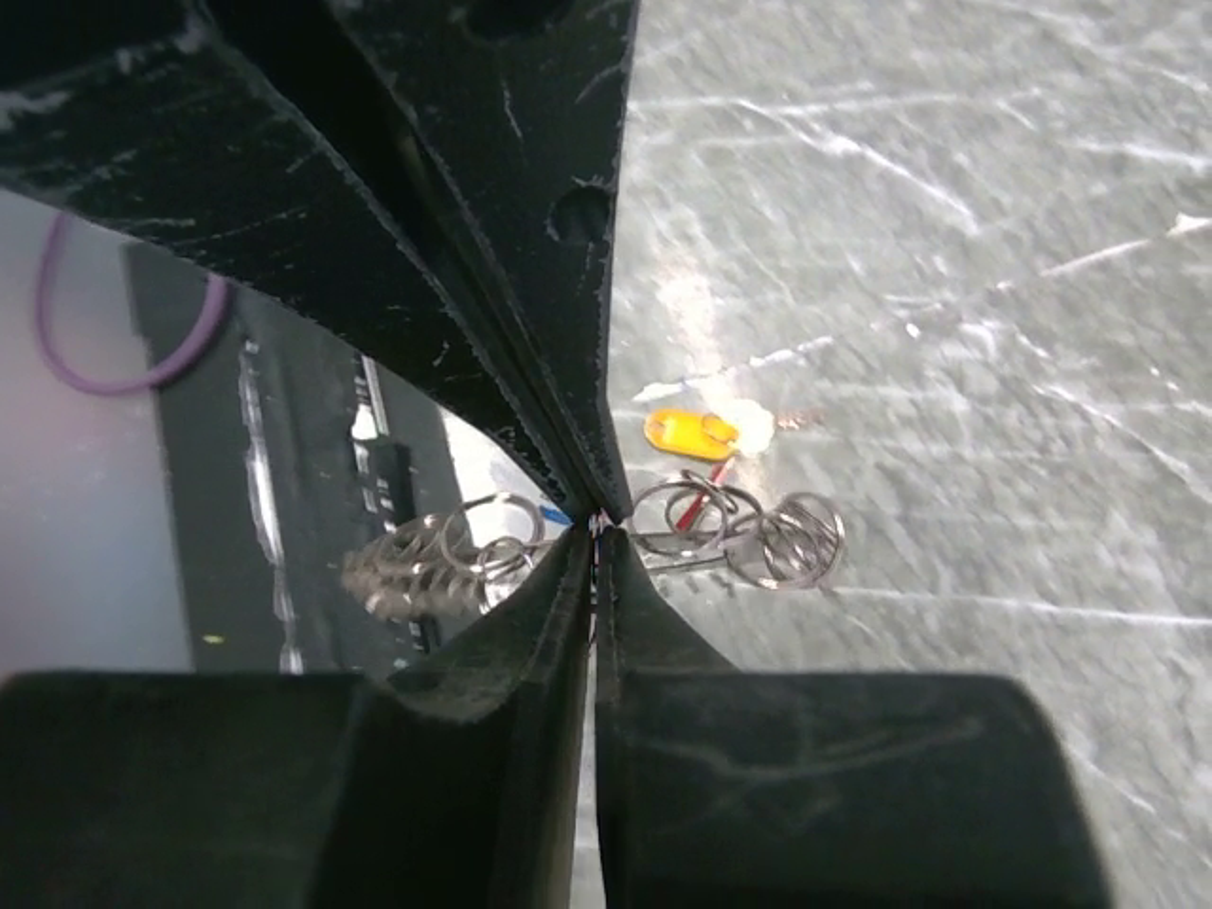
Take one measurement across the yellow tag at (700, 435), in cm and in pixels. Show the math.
Physical size ≈ 4.8 cm
Opposite edges: (644, 426), (736, 442)
Apparent size = √((736 - 644)² + (442 - 426)²) = 93 px
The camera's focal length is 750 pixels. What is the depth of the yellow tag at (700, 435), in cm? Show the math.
Distance from the camera = focal length × physical size / apparent size = 750 × 4.8 / 93 = 38.7 cm
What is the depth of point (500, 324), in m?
0.098
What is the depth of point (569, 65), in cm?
6.2
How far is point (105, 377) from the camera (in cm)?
42.8
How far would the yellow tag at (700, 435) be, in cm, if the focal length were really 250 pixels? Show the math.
Distance from the camera = focal length × physical size / apparent size = 250 × 4.8 / 93 = 12.9 cm
